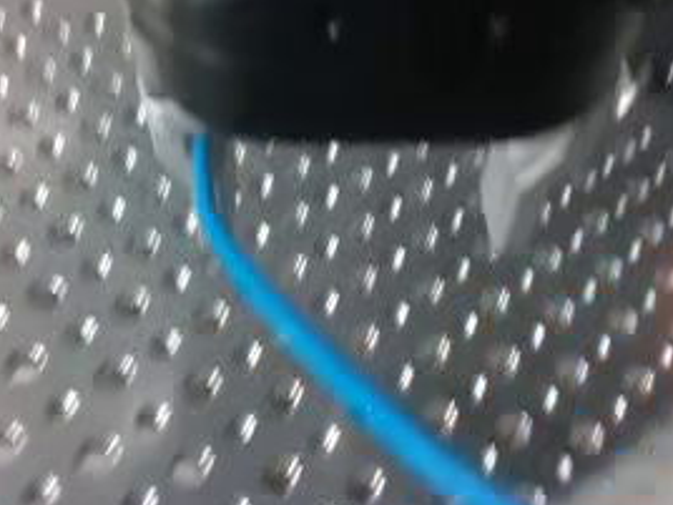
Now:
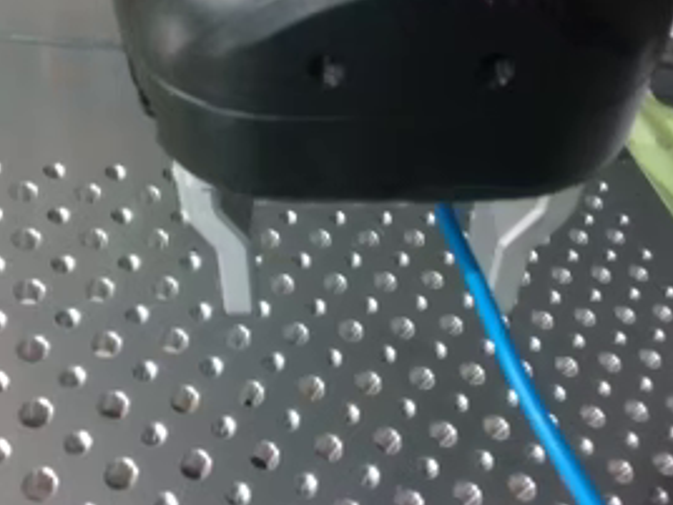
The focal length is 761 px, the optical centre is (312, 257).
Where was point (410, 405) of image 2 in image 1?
[480, 392]
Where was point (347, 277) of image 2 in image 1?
[440, 246]
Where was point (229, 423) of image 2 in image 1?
[260, 355]
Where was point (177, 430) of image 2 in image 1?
[199, 347]
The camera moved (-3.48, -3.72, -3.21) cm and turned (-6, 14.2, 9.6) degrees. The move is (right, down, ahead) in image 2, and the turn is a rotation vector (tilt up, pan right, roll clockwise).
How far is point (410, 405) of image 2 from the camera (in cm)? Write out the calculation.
In image 1: (480, 392)
Lens distortion: small
With the camera's turn undone = (480, 392) rotated by (6, -14.2, -9.6) degrees = (301, 295)
Parallax in y = 295 - 405 = -110 px
Pixels from centre = 295 - 257 = 38 px
Depth = (focal length * move down - pixels from centre * move ahead) / parallax = (761 * (-3.72) - 38 * (-3.21)) / (-110) = (-2830.92 - (-121.98)) / (-110) = -2708.94 / (-110) = 24.6 cm
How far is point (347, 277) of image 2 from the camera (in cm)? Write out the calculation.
In image 1: (440, 246)
Lens distortion: small
With the camera's turn undone = (440, 246) rotated by (6, -14.2, -9.6) degrees = (241, 161)
Parallax in y = 161 - 277 = -116 px
Pixels from centre = 161 - 257 = -96 px
Depth = (focal length * move down - pixels from centre * move ahead) / parallax = (761 * (-3.72) - (-96) * (-3.21)) / (-116) = (-2830.92 - 308.16) / (-116) = -3139.08 / (-116) = 27.1 cm
